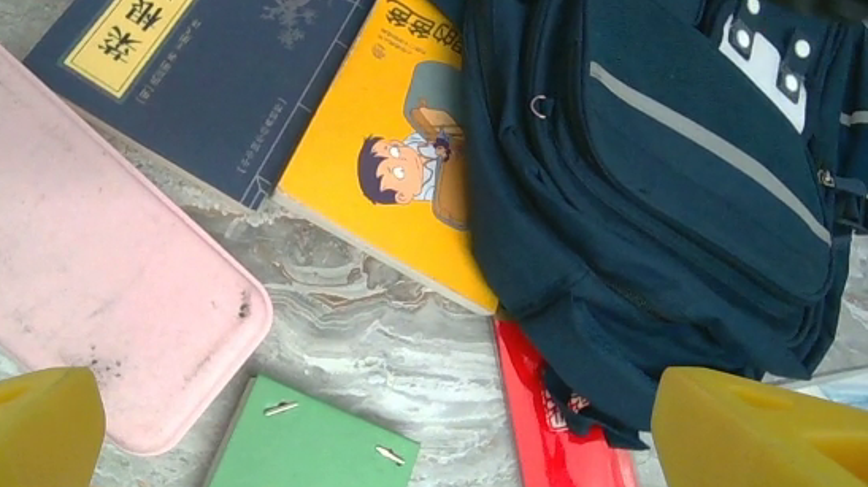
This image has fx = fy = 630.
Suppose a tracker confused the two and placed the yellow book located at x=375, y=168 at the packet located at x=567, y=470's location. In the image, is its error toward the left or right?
Right
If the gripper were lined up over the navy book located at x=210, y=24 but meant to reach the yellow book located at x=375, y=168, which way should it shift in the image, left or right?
Right
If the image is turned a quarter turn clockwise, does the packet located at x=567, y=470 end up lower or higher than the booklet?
Lower
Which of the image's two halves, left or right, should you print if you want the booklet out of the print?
Right
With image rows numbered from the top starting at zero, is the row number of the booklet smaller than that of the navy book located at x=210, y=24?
No
